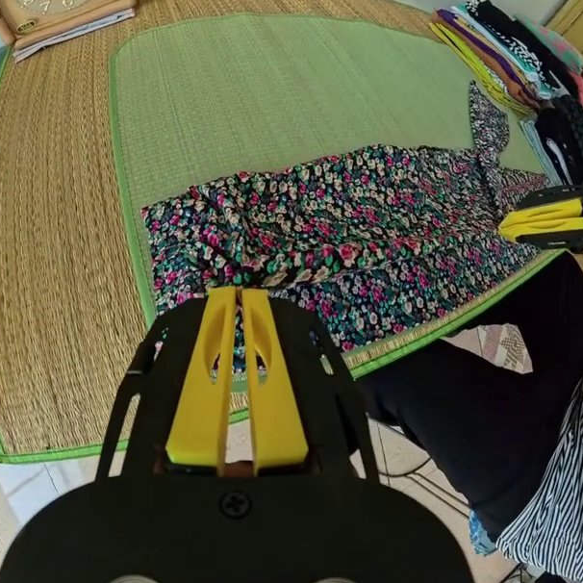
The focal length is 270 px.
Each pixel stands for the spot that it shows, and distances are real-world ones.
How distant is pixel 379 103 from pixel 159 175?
477mm

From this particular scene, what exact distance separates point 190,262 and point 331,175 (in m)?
0.26

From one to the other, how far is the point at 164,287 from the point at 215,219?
0.11m

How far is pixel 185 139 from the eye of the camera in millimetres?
372

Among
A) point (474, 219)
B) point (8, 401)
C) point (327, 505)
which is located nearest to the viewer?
point (327, 505)

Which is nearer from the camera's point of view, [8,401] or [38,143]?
[8,401]

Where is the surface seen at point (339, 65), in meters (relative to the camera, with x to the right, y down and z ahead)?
(0.133, -0.506, 0.489)

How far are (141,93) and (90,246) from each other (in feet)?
1.03

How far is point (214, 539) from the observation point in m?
0.04

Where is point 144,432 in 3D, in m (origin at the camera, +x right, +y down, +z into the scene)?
(-0.037, 0.038, 0.058)

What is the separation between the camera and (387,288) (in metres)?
0.40

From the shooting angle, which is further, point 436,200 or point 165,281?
point 436,200

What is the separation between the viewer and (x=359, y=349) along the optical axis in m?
0.38

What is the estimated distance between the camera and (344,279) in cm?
38.8

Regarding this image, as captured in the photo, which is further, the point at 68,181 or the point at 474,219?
the point at 474,219

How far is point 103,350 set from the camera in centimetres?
29.3

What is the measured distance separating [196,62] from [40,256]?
0.48 m

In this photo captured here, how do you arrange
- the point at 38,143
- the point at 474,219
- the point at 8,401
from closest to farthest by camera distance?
the point at 8,401 → the point at 38,143 → the point at 474,219

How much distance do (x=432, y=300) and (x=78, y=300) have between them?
536mm

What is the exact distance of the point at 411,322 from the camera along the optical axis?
0.40m

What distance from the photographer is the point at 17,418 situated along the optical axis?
22.7cm

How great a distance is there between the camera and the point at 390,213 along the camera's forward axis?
0.43 metres

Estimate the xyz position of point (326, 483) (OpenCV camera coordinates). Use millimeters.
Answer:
(10, 42, 51)
